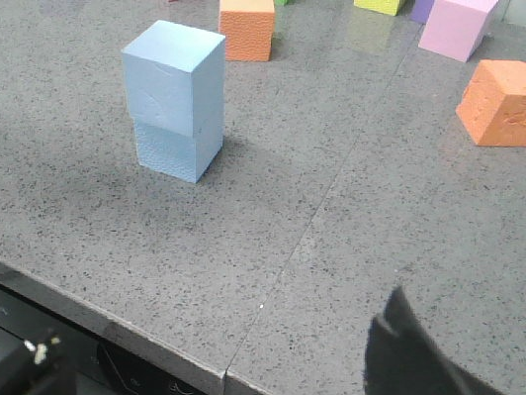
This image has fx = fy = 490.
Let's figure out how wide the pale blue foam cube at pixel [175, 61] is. 81 millimetres
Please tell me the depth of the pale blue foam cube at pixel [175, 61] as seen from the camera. 354 millimetres
